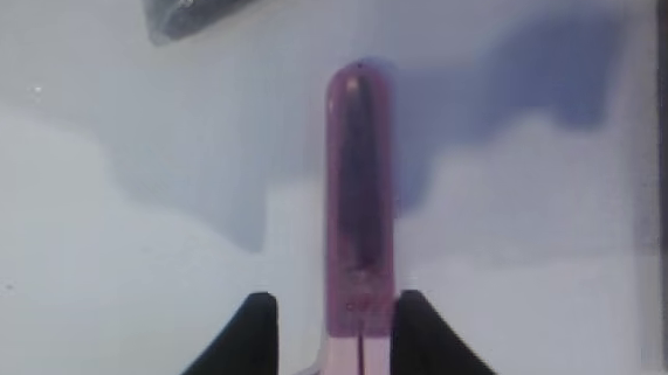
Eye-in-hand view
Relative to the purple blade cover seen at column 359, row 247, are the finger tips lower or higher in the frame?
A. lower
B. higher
A
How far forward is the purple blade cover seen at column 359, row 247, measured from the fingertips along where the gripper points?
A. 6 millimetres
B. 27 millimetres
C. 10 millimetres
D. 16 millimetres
B
